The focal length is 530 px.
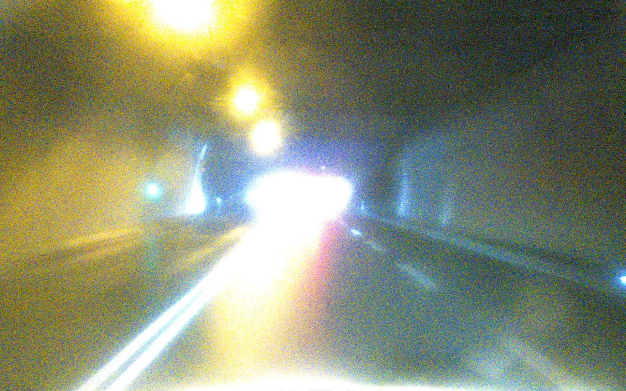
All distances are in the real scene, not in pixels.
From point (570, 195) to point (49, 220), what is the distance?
1396cm

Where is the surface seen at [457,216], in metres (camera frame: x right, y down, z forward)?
(6.16, 1.02, 23.24)

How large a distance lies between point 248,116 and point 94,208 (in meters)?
8.48

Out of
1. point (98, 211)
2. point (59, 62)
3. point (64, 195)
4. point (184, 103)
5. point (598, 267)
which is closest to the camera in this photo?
point (598, 267)

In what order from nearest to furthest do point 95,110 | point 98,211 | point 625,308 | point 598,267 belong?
point 625,308, point 598,267, point 95,110, point 98,211

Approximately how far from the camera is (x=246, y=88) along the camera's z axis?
17.7 metres

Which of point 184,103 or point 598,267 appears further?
point 184,103

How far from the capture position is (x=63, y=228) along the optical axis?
15.3 metres

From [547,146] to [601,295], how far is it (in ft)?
24.5

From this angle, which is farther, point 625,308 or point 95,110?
point 95,110

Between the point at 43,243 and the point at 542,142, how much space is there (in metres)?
14.0

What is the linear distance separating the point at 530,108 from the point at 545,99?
109 centimetres

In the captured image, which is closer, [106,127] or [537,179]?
[537,179]

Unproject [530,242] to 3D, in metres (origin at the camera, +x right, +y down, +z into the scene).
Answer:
(6.29, 1.41, 15.57)

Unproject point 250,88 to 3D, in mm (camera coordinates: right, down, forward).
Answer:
(-2284, -3355, 17905)

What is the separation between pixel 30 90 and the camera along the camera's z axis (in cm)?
1295

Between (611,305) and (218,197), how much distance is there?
162 ft

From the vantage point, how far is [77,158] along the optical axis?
1628 centimetres

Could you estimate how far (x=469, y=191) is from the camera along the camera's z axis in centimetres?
2186

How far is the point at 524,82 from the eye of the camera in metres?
15.0

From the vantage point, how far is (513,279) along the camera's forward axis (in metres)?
10.1

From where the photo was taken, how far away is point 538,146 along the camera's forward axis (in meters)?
15.6

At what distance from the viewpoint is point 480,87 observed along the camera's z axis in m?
16.3
